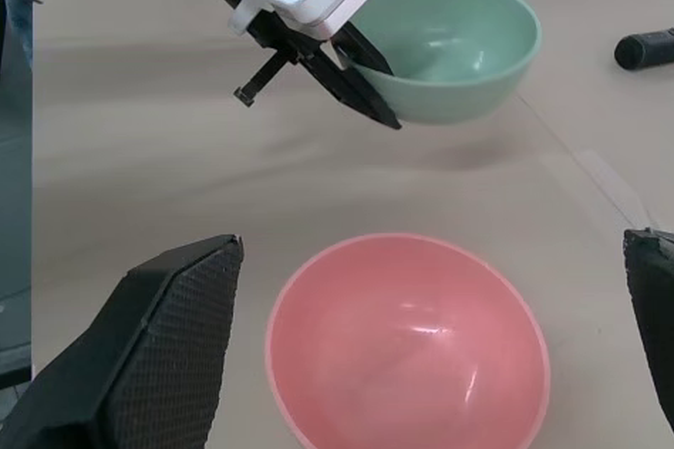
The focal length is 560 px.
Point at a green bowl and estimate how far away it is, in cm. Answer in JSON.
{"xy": [458, 39], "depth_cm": 40.7}
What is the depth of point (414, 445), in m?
0.28
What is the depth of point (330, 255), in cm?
28.8
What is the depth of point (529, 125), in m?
0.48
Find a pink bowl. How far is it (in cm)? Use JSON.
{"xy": [410, 378], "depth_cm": 30.4}
